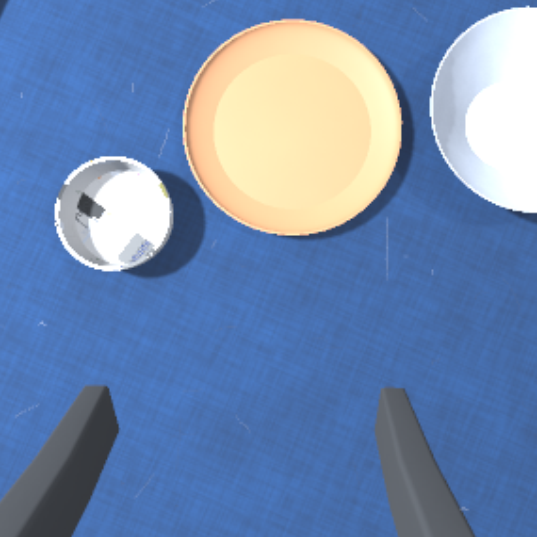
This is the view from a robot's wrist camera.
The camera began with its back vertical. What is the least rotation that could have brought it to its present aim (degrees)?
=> 87
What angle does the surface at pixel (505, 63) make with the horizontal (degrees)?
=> 41
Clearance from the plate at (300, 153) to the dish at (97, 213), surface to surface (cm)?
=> 2.5
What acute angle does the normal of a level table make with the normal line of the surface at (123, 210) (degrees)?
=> 0
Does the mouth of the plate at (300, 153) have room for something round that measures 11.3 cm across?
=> Yep.
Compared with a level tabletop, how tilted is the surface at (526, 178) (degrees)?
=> 40
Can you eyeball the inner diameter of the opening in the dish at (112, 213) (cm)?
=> 8.2
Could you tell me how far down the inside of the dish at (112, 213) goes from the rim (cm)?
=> 2.0
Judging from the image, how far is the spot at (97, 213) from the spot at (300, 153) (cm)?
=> 17.3
